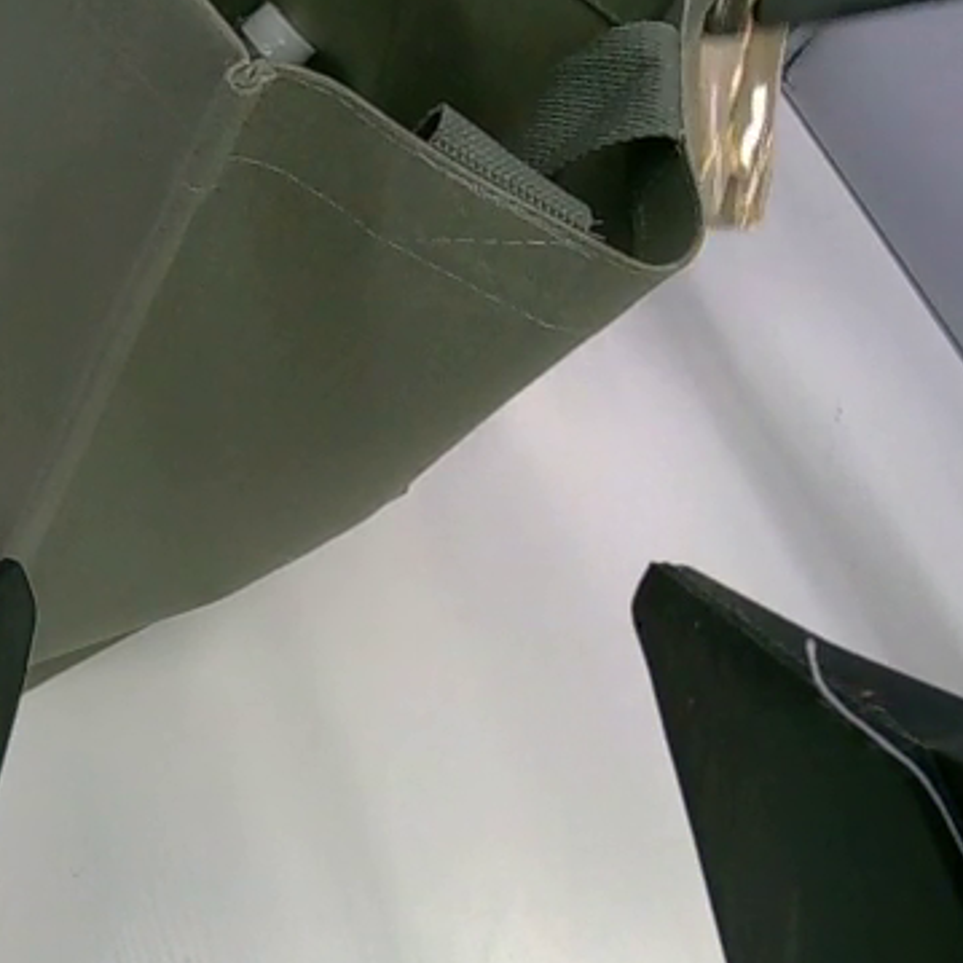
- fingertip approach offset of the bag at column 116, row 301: 10.1 cm
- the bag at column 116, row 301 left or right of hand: left
